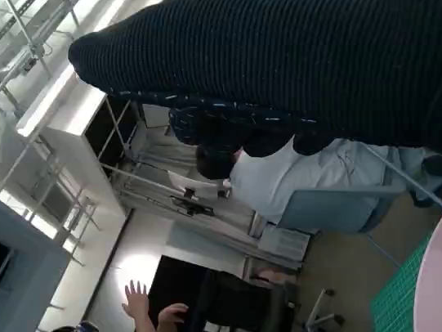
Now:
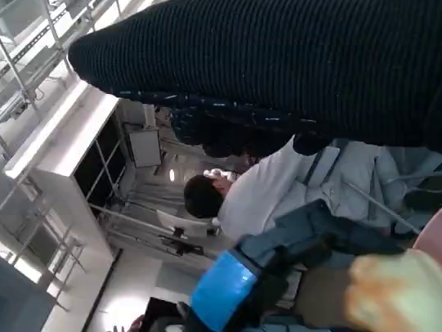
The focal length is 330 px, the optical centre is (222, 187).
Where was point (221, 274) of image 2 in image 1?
moved
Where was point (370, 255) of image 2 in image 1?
moved
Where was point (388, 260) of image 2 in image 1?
moved
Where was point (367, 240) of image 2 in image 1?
moved
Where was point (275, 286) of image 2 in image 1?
moved
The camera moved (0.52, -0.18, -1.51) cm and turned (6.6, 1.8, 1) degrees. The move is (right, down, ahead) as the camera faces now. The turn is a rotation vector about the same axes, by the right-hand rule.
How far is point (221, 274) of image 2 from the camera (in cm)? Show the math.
Match in image 1: it moved, so can't triangulate
Estimated depth ≈ 21.5 cm
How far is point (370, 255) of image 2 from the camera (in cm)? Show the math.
Match in image 1: it moved, so can't triangulate
Estimated depth ≈ 20.9 cm
